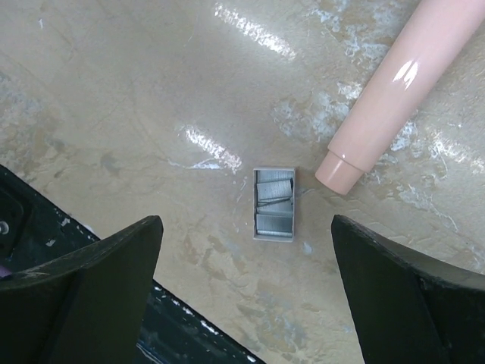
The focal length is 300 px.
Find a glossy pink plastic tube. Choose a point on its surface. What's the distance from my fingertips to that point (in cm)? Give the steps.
Where the fingertips would meet: pixel (245, 222), depth: about 14.9 cm
Glossy pink plastic tube: pixel (440, 26), depth: about 15.7 cm
Forward = object depth - fingertip depth = 15.7 - 14.9 = 0.8 cm
Right of the fingertips: about 10.4 cm
Down from the fingertips: about -10.3 cm
Straight-line distance = sqrt(forward^2 + right^2 + down^2) = sqrt(0.8^2 + 10.4^2 + (-10.3)^2) = 14.7 cm
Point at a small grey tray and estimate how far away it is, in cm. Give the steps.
Position in the image: (273, 183)
Opposite edges: (273, 240), (274, 167)
Size in the image = sqrt((274 - 273)^2 + (240 - 167)^2) = 73 px
True size: about 5.3 cm
Depth = focal length * true size / size in the image = 300 * 5.3 / 73 = 21.8 cm
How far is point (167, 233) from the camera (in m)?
0.26
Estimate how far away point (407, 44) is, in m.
0.17
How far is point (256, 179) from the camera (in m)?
0.22
